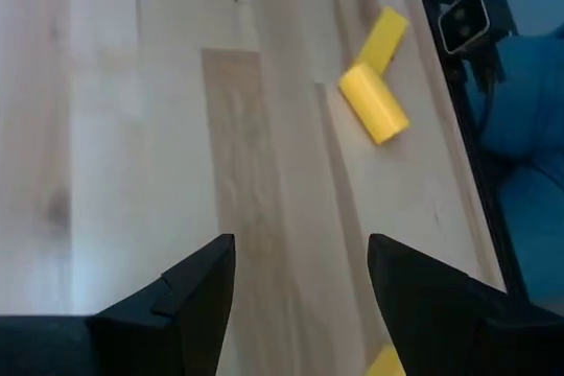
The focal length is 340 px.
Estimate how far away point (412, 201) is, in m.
0.274
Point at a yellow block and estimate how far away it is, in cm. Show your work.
Pixel: (370, 97)
Edges: (351, 69), (394, 134)
Size in the image = sqrt((394 - 351)**2 + (134 - 69)**2) = 78 px
True size ~ 6.0 cm
Depth = focal length * true size / size in the image = 340 * 6.0 / 78 = 26.2 cm
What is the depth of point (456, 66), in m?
0.318
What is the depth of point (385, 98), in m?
0.256
